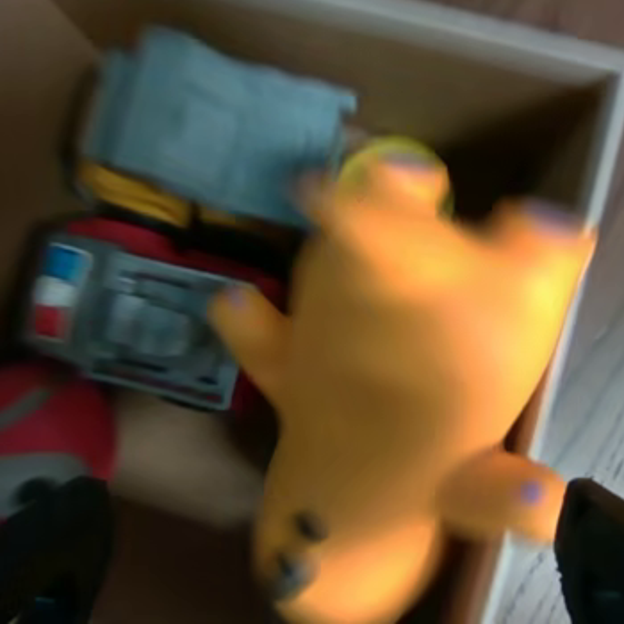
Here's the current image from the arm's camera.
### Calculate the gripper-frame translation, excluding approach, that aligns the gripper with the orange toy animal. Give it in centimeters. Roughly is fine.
2 centimeters to the right, then 0 centimeters up

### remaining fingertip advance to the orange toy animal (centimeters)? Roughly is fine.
4 centimeters

